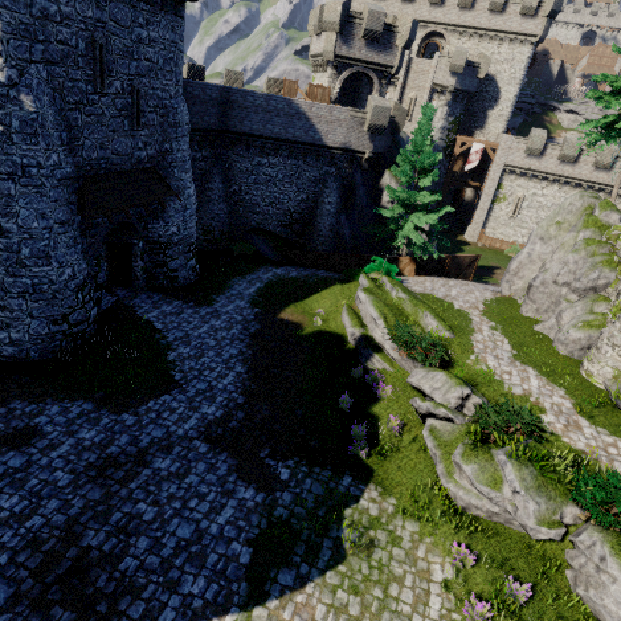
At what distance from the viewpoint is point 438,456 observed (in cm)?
1353

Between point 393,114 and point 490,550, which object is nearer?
point 490,550

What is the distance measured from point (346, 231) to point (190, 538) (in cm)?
2383

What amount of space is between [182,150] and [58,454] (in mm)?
15424

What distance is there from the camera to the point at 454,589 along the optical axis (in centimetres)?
1087

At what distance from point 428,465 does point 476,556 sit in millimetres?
2802

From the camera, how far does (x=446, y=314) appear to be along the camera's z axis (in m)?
20.5

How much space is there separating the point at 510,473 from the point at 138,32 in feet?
68.1

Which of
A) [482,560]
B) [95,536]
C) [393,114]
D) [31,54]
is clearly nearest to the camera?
[95,536]

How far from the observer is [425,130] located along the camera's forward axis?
25.5m

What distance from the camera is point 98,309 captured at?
19472mm

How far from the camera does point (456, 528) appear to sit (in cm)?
1209

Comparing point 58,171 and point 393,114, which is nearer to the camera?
point 58,171

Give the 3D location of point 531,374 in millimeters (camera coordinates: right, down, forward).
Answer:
(8529, 2404, 16796)

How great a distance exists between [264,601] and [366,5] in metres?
34.3

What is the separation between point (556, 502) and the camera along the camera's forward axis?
11460 millimetres

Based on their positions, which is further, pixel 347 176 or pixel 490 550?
pixel 347 176

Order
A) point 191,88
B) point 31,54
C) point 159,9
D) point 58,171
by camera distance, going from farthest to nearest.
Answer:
point 191,88 → point 159,9 → point 58,171 → point 31,54

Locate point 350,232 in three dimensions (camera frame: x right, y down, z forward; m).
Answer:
(2.89, -5.84, 31.08)

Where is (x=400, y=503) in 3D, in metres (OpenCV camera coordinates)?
(2.63, 5.66, 12.87)

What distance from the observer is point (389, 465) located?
14387mm

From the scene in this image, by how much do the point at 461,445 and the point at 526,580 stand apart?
3500 millimetres

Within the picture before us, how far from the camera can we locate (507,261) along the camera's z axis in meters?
41.4
